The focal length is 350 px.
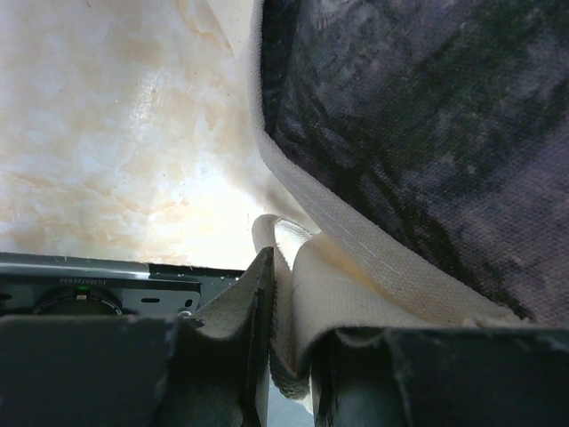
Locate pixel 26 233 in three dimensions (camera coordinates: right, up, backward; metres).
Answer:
(-0.189, -0.014, -0.247)

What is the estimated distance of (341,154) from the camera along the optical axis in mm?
264

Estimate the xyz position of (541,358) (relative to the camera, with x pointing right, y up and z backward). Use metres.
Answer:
(0.023, -0.013, -0.031)

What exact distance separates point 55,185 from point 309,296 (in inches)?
8.47

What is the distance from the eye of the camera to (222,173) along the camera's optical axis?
0.27 m

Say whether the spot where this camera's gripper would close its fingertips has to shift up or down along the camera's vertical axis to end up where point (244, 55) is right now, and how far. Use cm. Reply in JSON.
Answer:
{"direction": "up", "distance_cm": 11.9}

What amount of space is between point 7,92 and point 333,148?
20.6 centimetres

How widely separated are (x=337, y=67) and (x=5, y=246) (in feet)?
0.90

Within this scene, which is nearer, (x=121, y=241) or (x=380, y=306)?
(x=380, y=306)

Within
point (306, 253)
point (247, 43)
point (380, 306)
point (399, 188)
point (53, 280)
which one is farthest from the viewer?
point (53, 280)

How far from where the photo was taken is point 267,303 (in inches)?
3.73

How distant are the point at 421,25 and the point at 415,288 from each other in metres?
0.21

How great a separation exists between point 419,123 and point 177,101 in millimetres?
169

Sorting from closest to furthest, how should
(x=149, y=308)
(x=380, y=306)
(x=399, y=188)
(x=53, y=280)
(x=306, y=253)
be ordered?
(x=380, y=306) → (x=306, y=253) → (x=399, y=188) → (x=53, y=280) → (x=149, y=308)

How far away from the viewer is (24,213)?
238 millimetres

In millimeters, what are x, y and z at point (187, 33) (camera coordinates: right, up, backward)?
(-59, 105, -201)

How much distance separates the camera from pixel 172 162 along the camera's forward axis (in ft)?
0.81

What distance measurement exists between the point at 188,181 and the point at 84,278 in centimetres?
12.5

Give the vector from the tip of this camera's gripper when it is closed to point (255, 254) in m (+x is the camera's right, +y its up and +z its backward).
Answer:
(-0.033, -0.020, -0.182)

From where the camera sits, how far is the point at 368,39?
0.24 metres

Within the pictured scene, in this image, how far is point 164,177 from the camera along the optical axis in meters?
0.25

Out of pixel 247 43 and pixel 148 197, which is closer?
pixel 247 43

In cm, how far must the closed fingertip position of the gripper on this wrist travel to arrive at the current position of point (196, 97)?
13.6

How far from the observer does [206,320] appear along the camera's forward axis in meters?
0.08

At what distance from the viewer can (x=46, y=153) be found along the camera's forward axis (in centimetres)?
21.8

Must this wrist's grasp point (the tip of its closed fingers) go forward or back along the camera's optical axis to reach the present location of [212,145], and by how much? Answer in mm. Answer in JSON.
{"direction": "forward", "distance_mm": 100}
